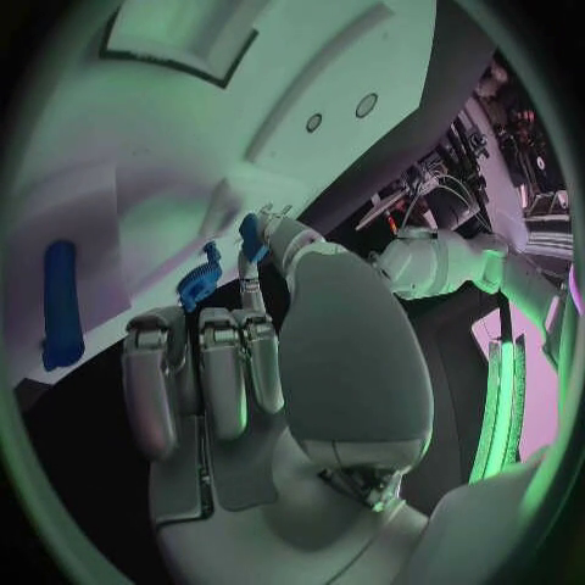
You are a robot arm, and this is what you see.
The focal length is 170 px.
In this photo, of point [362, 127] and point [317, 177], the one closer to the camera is point [362, 127].
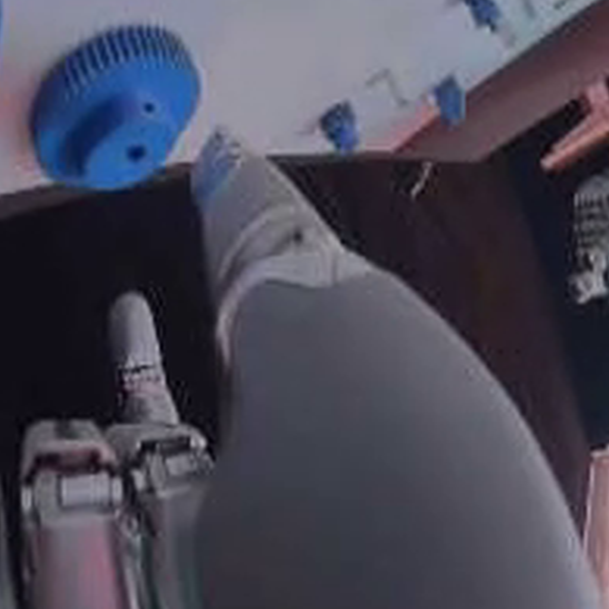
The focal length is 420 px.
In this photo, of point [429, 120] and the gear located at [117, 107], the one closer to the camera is the gear located at [117, 107].
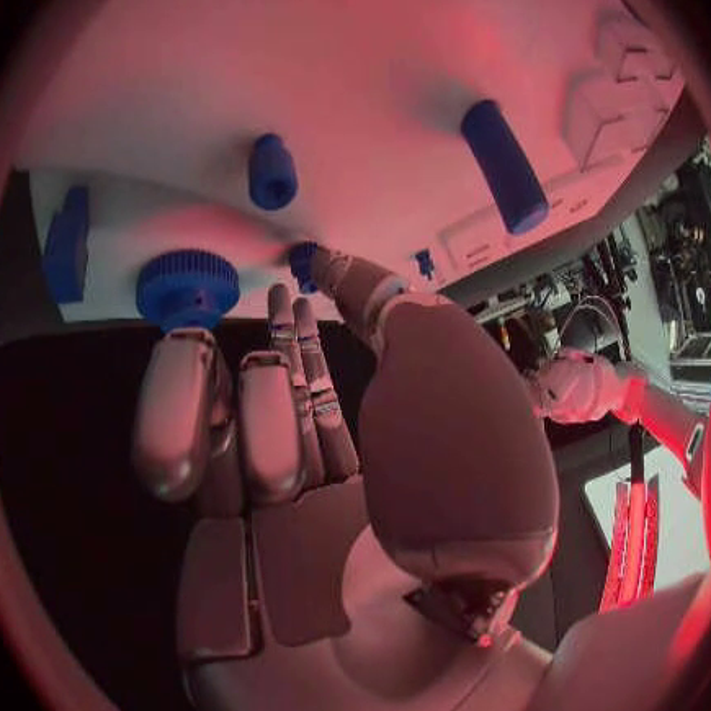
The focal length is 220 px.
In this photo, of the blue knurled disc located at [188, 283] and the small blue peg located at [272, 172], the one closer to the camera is the small blue peg.
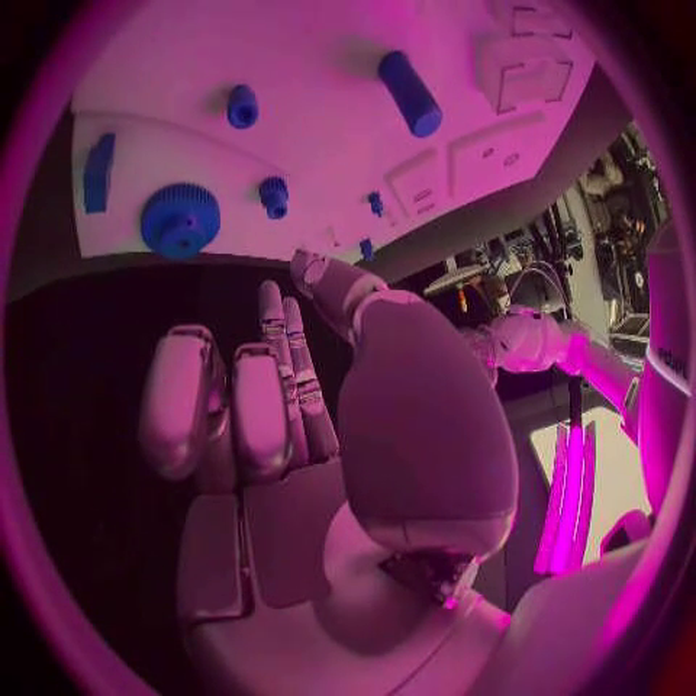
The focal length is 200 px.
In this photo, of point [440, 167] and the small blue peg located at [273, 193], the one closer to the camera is the small blue peg located at [273, 193].
